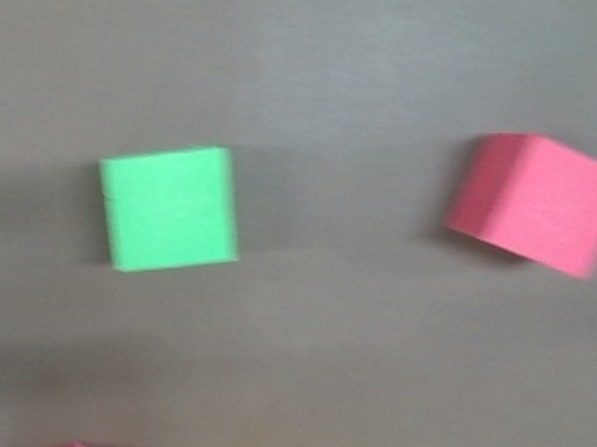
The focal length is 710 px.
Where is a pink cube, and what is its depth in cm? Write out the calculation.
Pixel: (541, 199)
Endpoints: (519, 255), (566, 148)
Span in pixels = sqrt((566 - 519)^2 + (255 - 148)^2) = 117 px
Physical span: about 6.0 cm
Depth = focal length * physical span / span in pixels = 710 * 6.0 / 117 = 36.4 cm
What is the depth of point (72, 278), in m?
0.435
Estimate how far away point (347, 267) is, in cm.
43.5
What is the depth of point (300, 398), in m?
0.458
